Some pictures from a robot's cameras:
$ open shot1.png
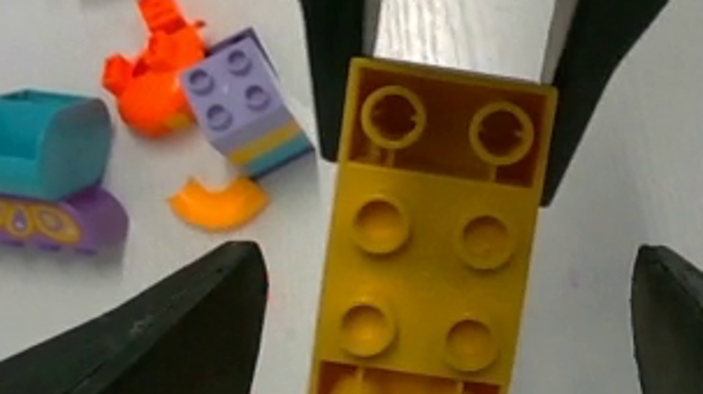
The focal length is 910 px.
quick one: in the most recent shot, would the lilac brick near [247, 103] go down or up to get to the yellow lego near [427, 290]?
Down.
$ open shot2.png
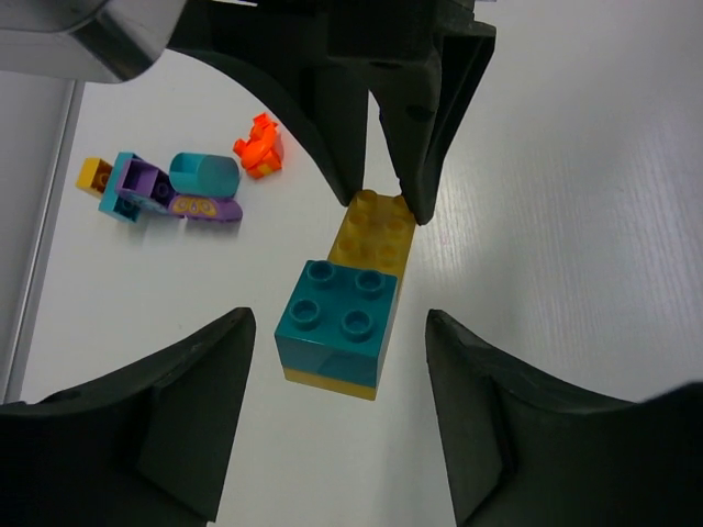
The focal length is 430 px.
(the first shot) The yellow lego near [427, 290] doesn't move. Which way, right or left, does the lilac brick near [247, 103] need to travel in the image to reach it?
Right.
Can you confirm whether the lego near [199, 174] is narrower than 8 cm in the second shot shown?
Yes.
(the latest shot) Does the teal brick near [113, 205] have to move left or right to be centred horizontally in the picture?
Right.
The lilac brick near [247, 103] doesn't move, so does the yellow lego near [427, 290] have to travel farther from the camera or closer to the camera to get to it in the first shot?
Farther.
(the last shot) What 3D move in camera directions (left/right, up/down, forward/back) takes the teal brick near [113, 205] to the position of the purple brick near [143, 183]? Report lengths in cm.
Right 3.0 cm; up 2.0 cm; back 0.4 cm.
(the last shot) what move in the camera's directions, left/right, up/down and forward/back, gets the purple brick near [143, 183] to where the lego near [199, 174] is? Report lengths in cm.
Right 6.3 cm; up 0.2 cm; back 2.7 cm.
